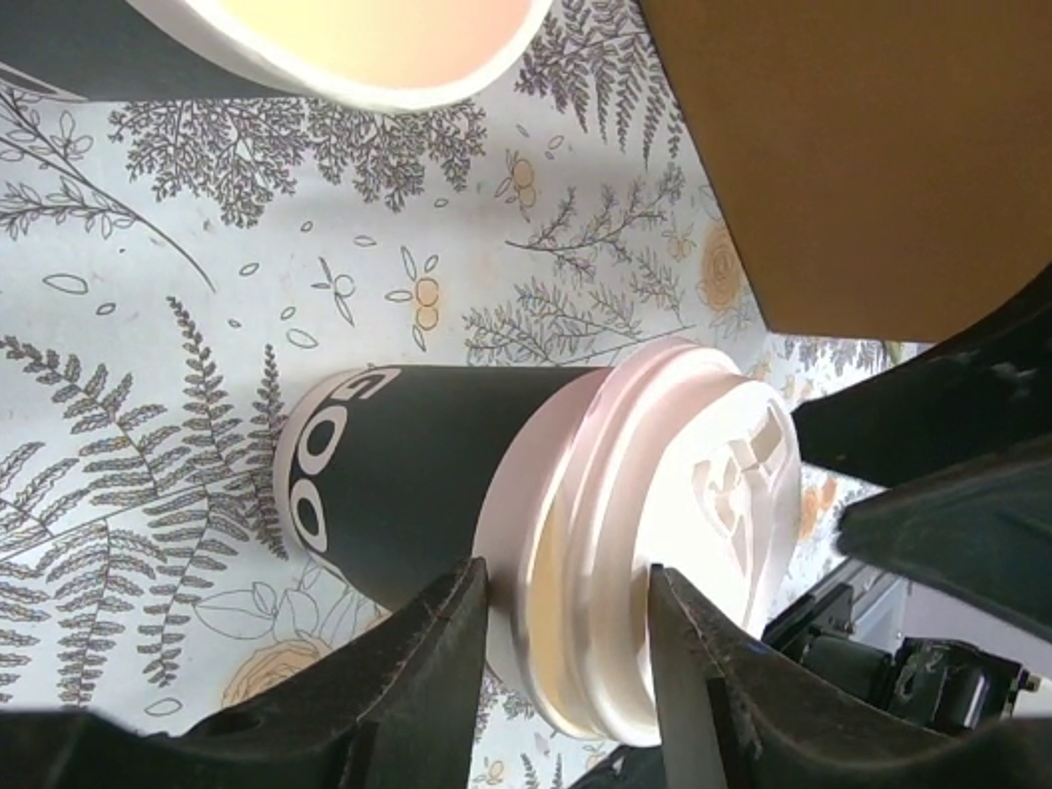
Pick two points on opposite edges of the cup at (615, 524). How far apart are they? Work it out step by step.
Physical size ≈ 11.8 cm
Opposite edges: (394, 369), (762, 627)
Apparent size = sqrt((762 - 394)^2 + (627 - 369)^2) = 449 px
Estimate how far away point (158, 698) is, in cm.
20.4
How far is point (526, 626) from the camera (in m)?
0.142
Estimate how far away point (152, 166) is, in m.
0.180
